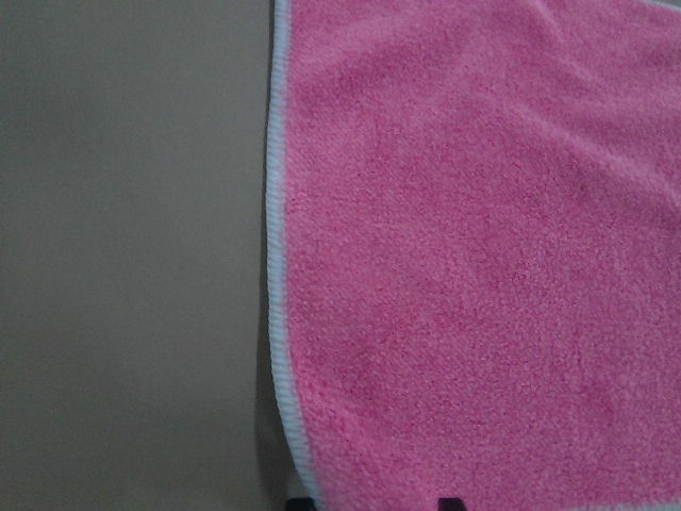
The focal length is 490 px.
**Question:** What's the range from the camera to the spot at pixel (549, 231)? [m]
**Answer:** Approximately 0.202 meters

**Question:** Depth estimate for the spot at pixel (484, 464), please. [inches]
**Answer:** Approximately 6.7 inches

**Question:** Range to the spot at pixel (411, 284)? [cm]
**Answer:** Approximately 18.1 centimeters

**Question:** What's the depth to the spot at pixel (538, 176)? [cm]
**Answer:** Approximately 20.5 centimeters

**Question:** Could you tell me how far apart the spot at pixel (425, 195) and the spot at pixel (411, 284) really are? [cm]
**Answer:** Approximately 3.6 centimeters

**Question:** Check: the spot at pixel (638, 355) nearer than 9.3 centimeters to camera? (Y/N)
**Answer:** N

